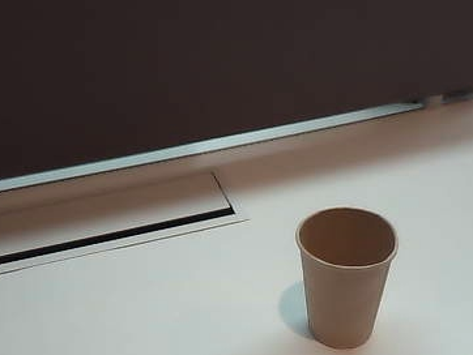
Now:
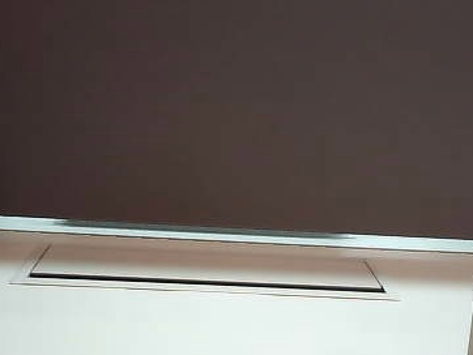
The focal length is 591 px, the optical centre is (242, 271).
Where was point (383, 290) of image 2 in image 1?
[231, 210]
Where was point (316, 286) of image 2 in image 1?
[166, 222]
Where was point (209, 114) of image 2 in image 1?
out of view
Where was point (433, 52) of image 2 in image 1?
out of view
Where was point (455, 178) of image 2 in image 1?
[285, 63]
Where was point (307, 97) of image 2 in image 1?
[103, 12]
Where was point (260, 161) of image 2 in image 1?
[73, 93]
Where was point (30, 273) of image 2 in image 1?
out of view
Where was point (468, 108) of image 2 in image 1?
out of view
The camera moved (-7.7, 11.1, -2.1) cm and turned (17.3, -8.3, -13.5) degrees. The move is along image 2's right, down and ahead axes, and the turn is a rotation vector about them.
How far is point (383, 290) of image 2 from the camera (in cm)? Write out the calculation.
Match in image 1: (231, 210)
Lens distortion: small
Corrected for the turn = (231, 210) rotated by (-17.3, 8.3, 13.5) degrees = (311, 399)
Disparity in y = 399 - 290 = 109 px
Pixels from centre = 399 - 271 = 128 px
Depth = (focal length * move down - pixels from centre * move ahead) / disparity = (591 * 11.1 - 128 * (-2.1)) / 109 = (6560.1 - (-268.8)) / 109 = 6828.9 / 109 = 62.7 cm
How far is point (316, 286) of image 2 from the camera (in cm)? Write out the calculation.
Match in image 1: (166, 222)
Lens distortion: small
Corrected for the turn = (166, 222) rotated by (-17.3, 8.3, 13.5) degrees = (244, 394)
Disparity in y = 394 - 286 = 108 px
Pixels from centre = 394 - 271 = 123 px
Depth = (focal length * move down - pixels from centre * move ahead) / disparity = (591 * 11.1 - 123 * (-2.1)) / 108 = (6560.1 - (-258.3)) / 108 = 6818.4 / 108 = 63.1 cm
